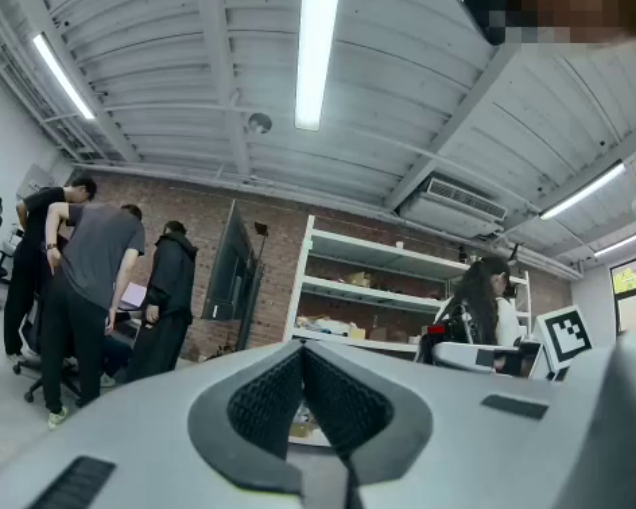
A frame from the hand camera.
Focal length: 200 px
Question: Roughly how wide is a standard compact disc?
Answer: About 12 centimetres

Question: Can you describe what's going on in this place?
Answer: This looks like a workshop or lab seen through a wide-angle camera, with gripper jaws in the foreground. Three people in dark clothes stand together on the left, while a person with long dark hair is on the right near some white shelves. Long bright lights hang from a pale ribbed ceiling.

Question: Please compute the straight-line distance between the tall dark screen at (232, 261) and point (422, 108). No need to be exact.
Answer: It's about 2.0 m.

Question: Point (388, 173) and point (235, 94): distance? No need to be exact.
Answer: About 1.9 m, straight-line.

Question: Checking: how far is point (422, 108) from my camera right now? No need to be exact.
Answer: It's roughly 1.4 m from the lens.

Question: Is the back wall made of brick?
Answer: Yes, the back wall is brick.

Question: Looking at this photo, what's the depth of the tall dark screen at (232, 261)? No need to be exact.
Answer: Roughly 1.2 m.

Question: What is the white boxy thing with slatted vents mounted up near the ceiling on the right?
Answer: An air conditioning unit

